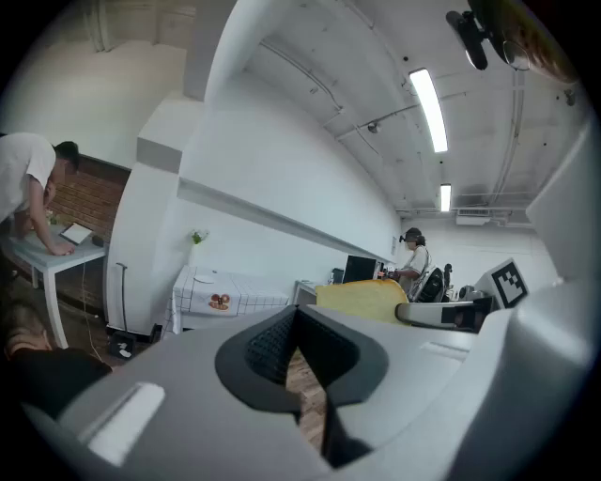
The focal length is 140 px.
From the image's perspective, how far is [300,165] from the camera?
1598mm

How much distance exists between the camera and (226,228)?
1260mm

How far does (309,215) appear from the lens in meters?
1.714

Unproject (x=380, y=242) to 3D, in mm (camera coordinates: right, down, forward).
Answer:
(2022, 135, 3214)

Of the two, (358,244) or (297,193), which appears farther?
(358,244)

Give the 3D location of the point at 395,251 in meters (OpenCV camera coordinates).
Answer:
(3.209, 0.463, 4.149)

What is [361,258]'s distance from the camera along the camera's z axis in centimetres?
158.5

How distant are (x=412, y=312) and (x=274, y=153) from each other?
1.645 metres

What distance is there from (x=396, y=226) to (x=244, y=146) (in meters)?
4.784

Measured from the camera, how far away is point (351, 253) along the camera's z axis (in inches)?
99.66

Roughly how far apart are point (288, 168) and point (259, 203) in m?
0.554

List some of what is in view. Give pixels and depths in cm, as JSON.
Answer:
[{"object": "bread", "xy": [362, 299], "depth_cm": 18.1}]

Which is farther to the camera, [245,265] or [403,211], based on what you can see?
[403,211]

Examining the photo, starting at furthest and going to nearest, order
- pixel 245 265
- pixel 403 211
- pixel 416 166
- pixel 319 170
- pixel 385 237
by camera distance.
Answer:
1. pixel 403 211
2. pixel 385 237
3. pixel 416 166
4. pixel 319 170
5. pixel 245 265

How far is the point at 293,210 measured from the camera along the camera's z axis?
1.561 metres

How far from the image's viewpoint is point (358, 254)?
2720 millimetres

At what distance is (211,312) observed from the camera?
72.4cm

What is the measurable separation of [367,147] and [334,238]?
5.640 ft
